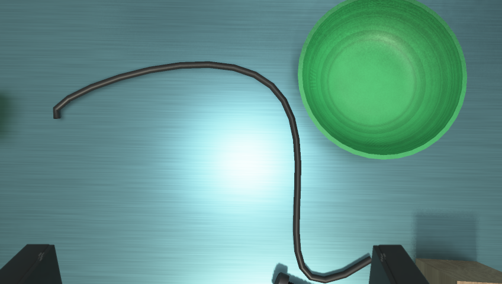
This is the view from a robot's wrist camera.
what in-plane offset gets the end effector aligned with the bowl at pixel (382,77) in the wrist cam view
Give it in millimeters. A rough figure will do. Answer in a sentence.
Translate 106 millimetres to the right and 6 millimetres up.
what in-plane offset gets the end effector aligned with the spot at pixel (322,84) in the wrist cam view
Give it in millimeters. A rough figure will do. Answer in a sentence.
Translate 60 millimetres to the right and 2 millimetres up.
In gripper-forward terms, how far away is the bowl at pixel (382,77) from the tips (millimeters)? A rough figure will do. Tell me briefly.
Roughly 226 millimetres ahead of the tips.
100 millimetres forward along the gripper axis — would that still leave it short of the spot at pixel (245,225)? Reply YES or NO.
YES.
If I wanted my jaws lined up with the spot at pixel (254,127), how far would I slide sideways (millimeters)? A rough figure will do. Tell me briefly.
9 millimetres to the right, roughly.
